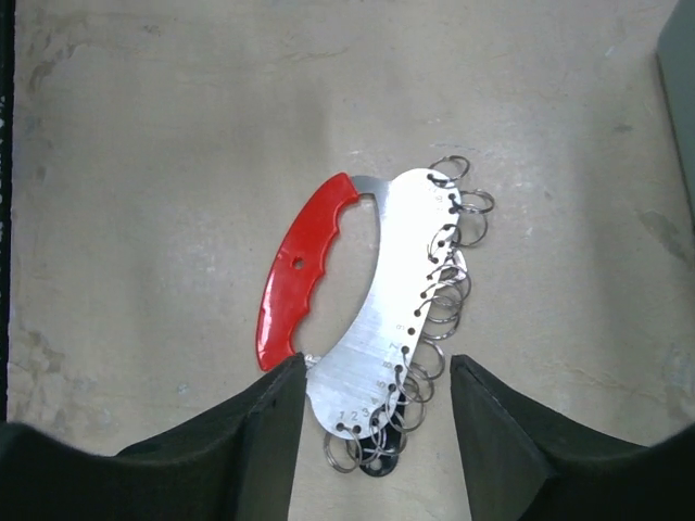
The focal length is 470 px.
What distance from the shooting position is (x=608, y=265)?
0.25 meters

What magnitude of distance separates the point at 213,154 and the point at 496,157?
0.17m

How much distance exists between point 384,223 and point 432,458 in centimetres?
12.8

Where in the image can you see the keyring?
(383, 293)

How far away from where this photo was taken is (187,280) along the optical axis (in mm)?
273

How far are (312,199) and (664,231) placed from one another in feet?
0.65

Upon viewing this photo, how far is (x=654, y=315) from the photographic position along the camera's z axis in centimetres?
23.7

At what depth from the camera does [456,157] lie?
0.889 ft

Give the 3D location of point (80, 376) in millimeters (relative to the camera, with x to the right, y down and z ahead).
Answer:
(-144, 63, 266)

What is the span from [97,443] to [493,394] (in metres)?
0.23

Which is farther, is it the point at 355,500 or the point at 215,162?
the point at 215,162

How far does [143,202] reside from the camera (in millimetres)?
288

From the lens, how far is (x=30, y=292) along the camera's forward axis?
0.28 m

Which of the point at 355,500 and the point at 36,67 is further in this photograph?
the point at 36,67

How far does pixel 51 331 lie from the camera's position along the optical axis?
0.899ft

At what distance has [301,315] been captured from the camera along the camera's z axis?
0.26 metres

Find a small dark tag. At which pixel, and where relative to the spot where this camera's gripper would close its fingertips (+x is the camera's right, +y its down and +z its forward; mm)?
[377, 461], offset (5, 73, 87)

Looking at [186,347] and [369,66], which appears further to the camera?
[369,66]

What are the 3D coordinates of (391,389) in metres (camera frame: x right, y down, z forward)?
(0.022, 0.065, 0.237)
